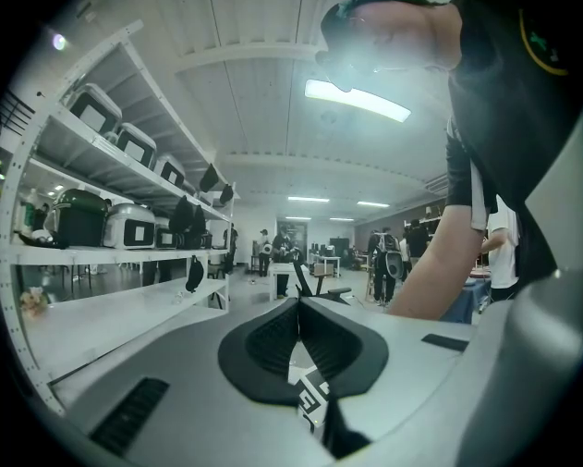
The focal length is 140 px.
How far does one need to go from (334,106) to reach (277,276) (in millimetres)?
2967

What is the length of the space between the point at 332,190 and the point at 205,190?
3.592 metres

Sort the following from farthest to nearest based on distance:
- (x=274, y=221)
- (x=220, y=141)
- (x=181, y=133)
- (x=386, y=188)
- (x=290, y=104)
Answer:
1. (x=274, y=221)
2. (x=386, y=188)
3. (x=220, y=141)
4. (x=290, y=104)
5. (x=181, y=133)

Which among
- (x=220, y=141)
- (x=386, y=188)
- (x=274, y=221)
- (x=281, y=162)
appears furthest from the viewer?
(x=274, y=221)

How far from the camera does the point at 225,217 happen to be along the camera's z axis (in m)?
1.637

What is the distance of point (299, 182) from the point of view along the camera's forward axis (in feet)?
11.900

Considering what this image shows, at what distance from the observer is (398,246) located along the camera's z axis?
6.598 feet

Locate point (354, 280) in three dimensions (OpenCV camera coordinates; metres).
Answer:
(1.975, 1.494, 4.049)

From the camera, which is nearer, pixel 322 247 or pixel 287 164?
pixel 287 164

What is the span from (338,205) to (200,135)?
445.1 centimetres

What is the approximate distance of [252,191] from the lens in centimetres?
430.7

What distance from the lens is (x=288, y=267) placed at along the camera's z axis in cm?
225.9

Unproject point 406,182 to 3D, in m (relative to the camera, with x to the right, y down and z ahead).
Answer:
(2.873, -1.279, 2.790)

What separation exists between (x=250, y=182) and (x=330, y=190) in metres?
2.312

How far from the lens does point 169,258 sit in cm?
71.5

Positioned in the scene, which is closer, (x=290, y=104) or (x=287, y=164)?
(x=290, y=104)

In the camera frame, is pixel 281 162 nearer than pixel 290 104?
No

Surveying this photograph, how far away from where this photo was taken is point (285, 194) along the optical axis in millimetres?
4491

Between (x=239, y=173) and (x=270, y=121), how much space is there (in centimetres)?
169.4

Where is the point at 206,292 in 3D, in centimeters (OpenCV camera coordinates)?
(-83.4, 58.1, 119.2)

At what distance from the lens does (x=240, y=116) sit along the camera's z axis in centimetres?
158.6

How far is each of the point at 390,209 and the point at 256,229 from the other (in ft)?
16.130

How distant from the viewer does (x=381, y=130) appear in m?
1.630
